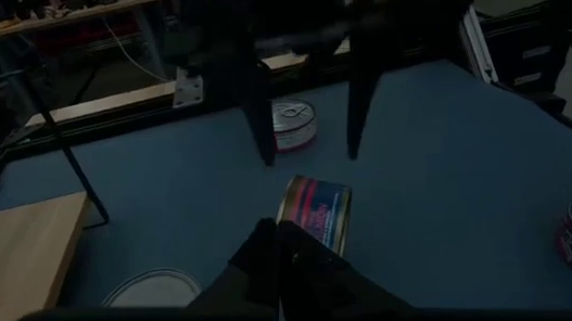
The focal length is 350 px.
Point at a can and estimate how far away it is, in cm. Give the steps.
Pixel: (315, 206)
Edge pixels: (280, 207), (347, 221)
Apparent size = sqrt((347 - 280)^2 + (221 - 207)^2) = 68 px
Physical size: about 4.6 cm
Distance = focal length * physical size / apparent size = 350 * 4.6 / 68 = 23.7 cm
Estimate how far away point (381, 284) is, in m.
0.28
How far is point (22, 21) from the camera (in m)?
2.47
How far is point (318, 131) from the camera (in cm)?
46.6
